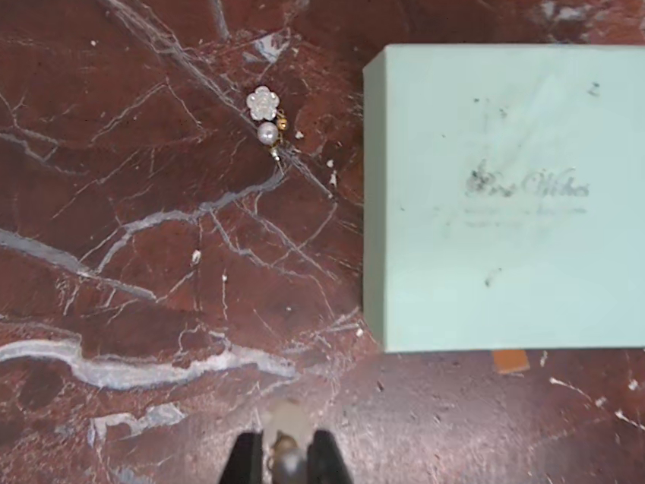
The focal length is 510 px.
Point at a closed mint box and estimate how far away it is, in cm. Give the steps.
Pixel: (513, 199)
Endpoints: (514, 348), (515, 44)
Apparent size = √((515 - 514)² + (348 - 44)²) = 304 px
Actual size ≈ 9.1 cm
Distance = focal length × actual size / apparent size = 510 × 9.1 / 304 = 15.3 cm
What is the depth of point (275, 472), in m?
0.085
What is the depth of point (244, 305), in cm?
19.5
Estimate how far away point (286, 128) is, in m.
0.194
